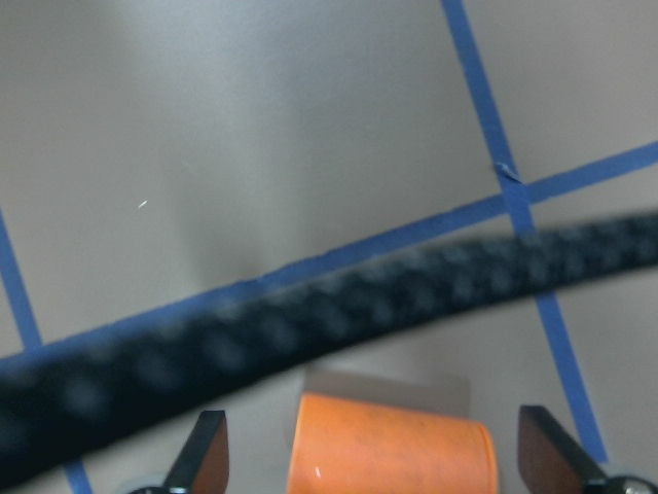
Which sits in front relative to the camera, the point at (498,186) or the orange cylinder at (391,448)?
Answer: the orange cylinder at (391,448)
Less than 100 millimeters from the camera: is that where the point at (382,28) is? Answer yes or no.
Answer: no
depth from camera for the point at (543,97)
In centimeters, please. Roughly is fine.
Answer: approximately 23 centimeters
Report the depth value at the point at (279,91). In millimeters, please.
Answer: approximately 229 millimeters
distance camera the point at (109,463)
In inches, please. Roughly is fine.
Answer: approximately 9 inches
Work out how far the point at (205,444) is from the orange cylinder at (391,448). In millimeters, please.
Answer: approximately 90 millimeters
